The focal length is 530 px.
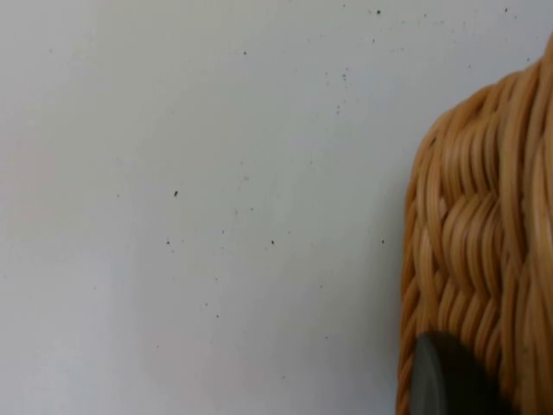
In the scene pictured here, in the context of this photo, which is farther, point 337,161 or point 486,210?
point 337,161

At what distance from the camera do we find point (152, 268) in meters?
0.144

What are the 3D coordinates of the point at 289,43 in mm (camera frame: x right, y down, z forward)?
(3, -51, 156)

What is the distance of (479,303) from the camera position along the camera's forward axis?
0.371 ft

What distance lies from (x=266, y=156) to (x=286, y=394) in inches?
2.97

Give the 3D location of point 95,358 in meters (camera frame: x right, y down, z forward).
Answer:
(-0.049, 0.037, 0.141)

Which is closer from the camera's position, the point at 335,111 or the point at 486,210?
the point at 486,210

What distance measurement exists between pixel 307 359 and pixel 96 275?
0.071 metres

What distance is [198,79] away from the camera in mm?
144

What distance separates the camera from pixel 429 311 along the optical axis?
0.130 meters

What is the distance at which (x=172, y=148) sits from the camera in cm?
14.3

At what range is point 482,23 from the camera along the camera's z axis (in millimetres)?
182

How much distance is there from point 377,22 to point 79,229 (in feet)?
0.350

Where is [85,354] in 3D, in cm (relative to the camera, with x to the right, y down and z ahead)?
(-5.1, 3.6, 14.0)

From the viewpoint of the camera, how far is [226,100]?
148mm

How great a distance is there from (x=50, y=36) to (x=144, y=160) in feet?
0.120

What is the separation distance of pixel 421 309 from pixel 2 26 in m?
0.122

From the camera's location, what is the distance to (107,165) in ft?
0.451

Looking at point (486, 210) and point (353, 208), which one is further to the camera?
point (353, 208)

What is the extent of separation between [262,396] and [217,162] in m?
0.074

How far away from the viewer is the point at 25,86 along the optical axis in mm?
129
